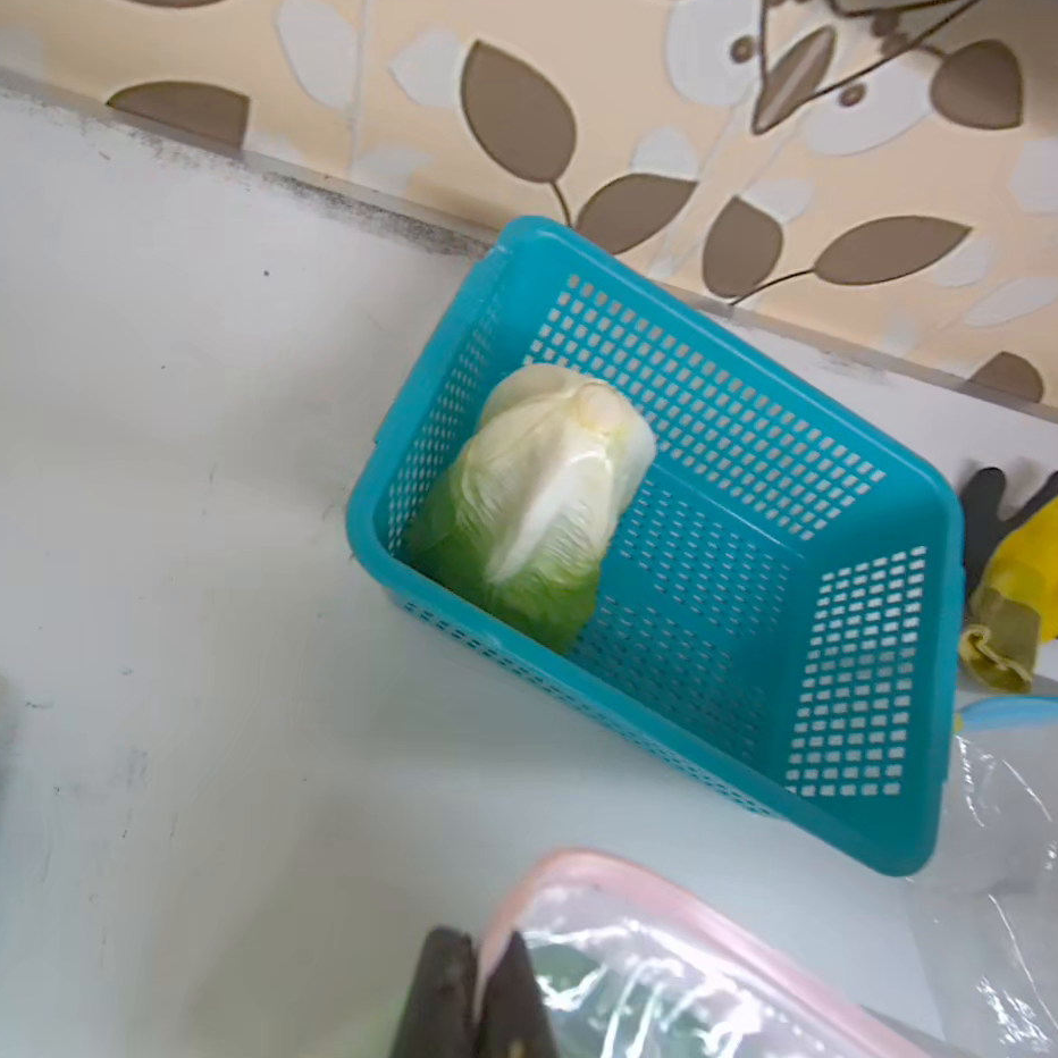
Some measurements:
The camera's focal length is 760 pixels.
1. Tell me the width of the teal basket in the real world.
35.8 cm.
2. distance camera the teal basket
54.2 cm.
